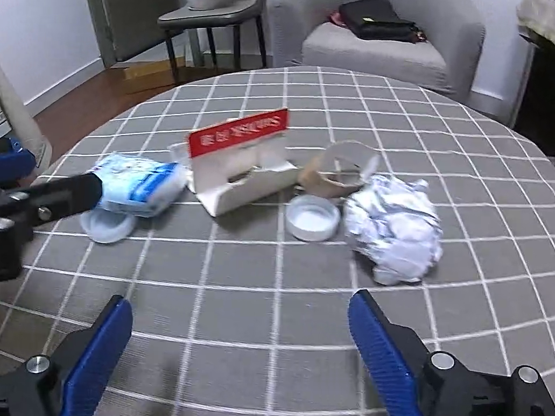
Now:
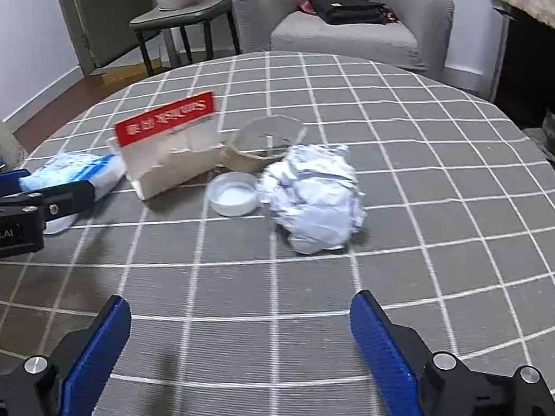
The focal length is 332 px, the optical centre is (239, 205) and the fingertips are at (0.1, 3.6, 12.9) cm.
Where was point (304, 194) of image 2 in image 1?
[394, 228]
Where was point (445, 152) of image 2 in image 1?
[496, 189]
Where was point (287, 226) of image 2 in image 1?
[374, 258]
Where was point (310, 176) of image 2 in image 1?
[399, 211]
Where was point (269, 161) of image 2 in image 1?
[352, 189]
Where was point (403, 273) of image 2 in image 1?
[465, 305]
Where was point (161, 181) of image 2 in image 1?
[236, 198]
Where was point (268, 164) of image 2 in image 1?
[352, 192]
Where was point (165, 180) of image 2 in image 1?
[240, 197]
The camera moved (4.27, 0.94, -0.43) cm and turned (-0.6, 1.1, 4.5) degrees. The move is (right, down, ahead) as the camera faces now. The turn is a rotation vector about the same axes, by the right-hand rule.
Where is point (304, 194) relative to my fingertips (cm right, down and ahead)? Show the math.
Match in image 1: (394, 228)
Lens distortion: too large to triangulate
Estimated depth ~ 15.6 cm
Right of the camera = (x - centre x) * depth / focal length = (304 - 239) * 15.6 / 332 = 3.1 cm
Down from the camera = (y - centre y) * depth / focal length = (194 - 205) * 15.6 / 332 = -0.5 cm
From the fingertips = (right, down, depth) - fingertips = (3.1, -0.5, 15.6) - (0.1, 3.6, 12.9) = (3.0, -4.1, 2.7) cm
If I closed now, would that point be between the fingertips? no
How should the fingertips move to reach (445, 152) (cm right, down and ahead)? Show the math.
Match in image 1: (496, 189)
Lens distortion: too large to triangulate
Estimated depth ~ 21.0 cm
Right of the camera ~ 15.4 cm
Down from the camera ~ -4.0 cm
From the fingertips = (right, down, depth) - fingertips = (15.4, -4.0, 21.0) - (0.1, 3.6, 12.9) = (15.3, -7.6, 8.1) cm
If I closed now, would that point be between the fingertips? no
